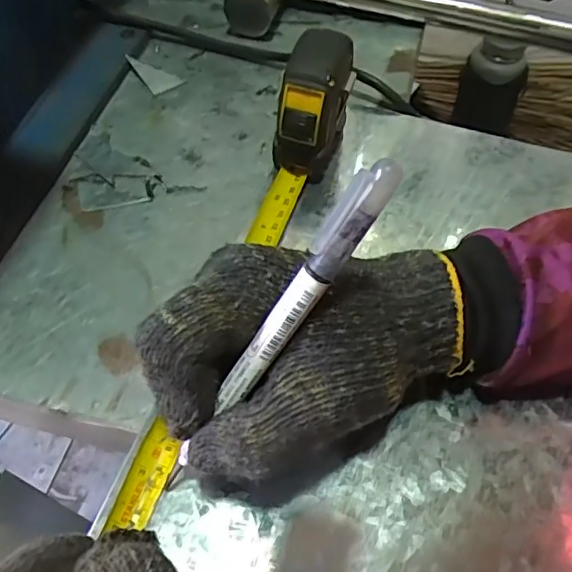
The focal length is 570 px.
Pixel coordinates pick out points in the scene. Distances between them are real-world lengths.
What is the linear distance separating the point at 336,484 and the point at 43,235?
22.3 centimetres

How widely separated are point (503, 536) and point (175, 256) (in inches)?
8.77

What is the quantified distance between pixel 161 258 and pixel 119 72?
17.2cm

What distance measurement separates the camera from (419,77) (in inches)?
43.95

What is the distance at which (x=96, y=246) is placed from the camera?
0.33 metres

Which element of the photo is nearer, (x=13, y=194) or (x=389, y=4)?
(x=13, y=194)

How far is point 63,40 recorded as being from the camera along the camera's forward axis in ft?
1.39

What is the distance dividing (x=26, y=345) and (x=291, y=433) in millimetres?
167

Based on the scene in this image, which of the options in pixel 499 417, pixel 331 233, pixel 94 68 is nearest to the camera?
pixel 331 233

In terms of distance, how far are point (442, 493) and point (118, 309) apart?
191mm

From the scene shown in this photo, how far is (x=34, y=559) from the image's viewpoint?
20.6 centimetres

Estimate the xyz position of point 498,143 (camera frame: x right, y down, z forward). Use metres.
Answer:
(0.141, -0.094, 0.375)

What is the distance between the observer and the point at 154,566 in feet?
0.67

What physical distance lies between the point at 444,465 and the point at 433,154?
0.21 m

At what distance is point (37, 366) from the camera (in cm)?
29.0

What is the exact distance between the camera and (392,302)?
22.9 centimetres

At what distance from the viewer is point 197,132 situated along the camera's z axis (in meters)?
0.39

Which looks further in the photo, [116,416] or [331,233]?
[116,416]

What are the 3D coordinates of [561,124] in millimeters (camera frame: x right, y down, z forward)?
(510, -299, 1050)

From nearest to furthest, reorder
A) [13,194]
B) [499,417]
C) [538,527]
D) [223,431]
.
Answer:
[223,431] < [538,527] < [499,417] < [13,194]

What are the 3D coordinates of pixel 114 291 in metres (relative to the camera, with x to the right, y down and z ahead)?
(-0.096, 0.003, 0.318)

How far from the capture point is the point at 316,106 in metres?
0.32

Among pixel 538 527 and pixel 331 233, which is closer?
pixel 331 233
